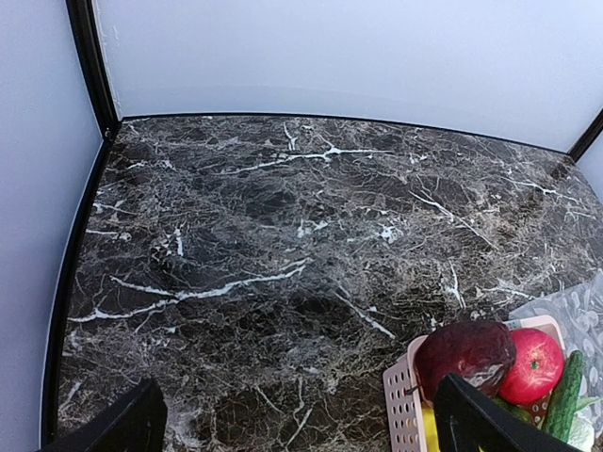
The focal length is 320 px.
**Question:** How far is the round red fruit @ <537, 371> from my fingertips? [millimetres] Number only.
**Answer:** 251

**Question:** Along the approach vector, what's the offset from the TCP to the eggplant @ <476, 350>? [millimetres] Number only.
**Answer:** 78

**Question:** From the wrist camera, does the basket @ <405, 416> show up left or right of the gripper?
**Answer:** right

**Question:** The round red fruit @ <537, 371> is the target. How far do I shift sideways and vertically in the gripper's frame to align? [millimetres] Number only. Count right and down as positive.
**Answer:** [211, 113]

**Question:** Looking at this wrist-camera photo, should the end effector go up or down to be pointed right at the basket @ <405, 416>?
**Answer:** down

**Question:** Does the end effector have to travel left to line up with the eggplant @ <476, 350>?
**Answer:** nope

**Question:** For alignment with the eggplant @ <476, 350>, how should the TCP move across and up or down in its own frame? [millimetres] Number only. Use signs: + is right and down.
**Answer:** [126, 71]

